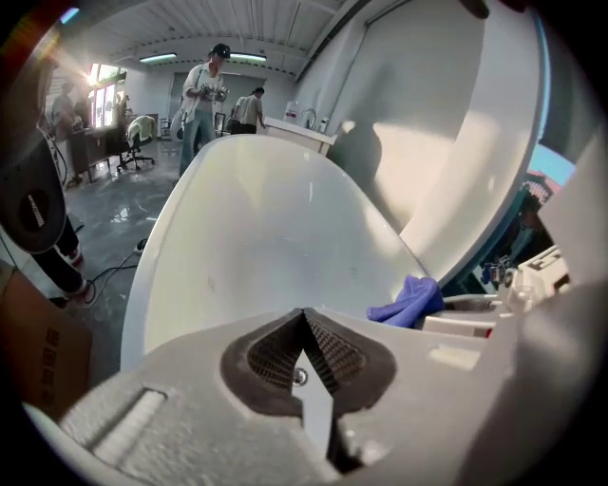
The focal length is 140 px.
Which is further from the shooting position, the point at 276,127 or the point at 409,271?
the point at 276,127

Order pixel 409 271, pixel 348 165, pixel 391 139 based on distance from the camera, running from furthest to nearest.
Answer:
pixel 348 165 → pixel 391 139 → pixel 409 271

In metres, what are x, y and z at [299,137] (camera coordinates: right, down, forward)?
(-0.026, -0.752, 0.897)

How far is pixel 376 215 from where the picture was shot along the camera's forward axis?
52.4cm

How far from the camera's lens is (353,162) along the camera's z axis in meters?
0.951

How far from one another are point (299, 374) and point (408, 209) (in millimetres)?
819

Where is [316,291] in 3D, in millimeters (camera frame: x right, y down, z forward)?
(65, 244, 666)

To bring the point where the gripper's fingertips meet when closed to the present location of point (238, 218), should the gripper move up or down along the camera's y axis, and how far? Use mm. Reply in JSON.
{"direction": "up", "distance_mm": 168}

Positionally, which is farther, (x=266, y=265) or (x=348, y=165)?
(x=348, y=165)

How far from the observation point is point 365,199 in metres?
0.599

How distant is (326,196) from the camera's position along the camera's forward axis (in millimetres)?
771

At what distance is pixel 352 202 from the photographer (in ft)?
2.101

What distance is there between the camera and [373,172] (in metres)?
0.782

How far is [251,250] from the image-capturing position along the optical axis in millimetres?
744

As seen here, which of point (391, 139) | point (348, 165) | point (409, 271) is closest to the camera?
point (409, 271)

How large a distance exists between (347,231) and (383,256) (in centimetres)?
21.6

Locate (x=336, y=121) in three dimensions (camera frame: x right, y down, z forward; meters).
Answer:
(0.344, -1.247, 1.204)

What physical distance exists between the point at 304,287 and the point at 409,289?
1.898 feet

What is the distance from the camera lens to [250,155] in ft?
2.206

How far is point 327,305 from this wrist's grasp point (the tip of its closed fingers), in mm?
556

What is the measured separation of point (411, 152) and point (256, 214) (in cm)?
88.2

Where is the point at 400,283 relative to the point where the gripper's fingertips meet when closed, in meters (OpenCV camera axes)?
(0.291, 0.076, 0.274)

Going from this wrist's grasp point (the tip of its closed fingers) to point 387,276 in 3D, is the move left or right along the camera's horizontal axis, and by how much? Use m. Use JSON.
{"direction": "right", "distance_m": 0.272}

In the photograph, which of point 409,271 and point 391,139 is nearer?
point 409,271

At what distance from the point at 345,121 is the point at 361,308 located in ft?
4.942

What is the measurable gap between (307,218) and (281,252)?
24.2cm

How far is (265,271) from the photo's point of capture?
691 millimetres
